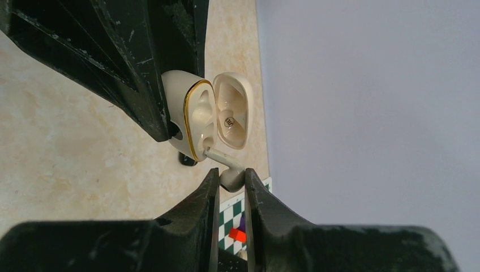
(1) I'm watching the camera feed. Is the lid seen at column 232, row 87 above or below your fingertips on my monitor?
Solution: Above.
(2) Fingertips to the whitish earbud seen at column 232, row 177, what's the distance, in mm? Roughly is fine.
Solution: Approximately 10 mm.
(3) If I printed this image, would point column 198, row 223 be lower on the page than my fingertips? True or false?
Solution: True.
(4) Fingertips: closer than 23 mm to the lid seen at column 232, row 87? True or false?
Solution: False.
